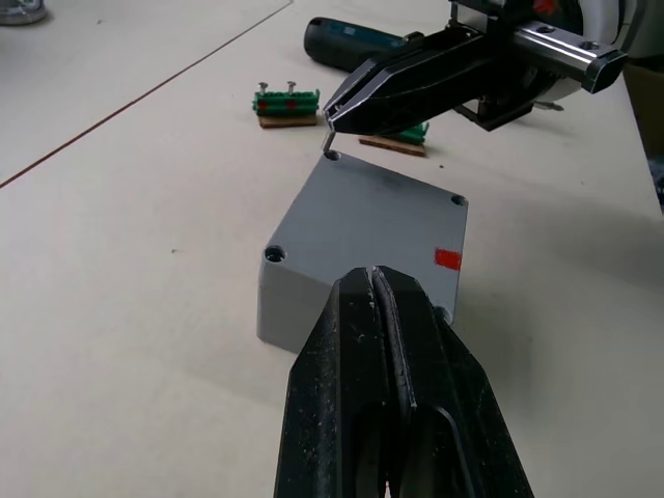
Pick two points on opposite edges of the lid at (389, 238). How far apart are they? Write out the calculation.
Physical size ≈ 7.1 cm
Edge pixels: (292, 204), (461, 263)
Size in the image = √((461 − 292)² + (263 − 204)²) = 179 px
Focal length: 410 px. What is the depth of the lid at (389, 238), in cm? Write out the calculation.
Depth = focal length × physical size / size in the image = 410 × 7.1 / 179 = 16.3 cm
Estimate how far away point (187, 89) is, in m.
0.303
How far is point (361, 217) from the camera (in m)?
0.166
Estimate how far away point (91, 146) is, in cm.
24.5
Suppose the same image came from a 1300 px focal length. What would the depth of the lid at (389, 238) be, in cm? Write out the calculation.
Depth = focal length × physical size / size in the image = 1300 × 7.1 / 179 = 51.6 cm
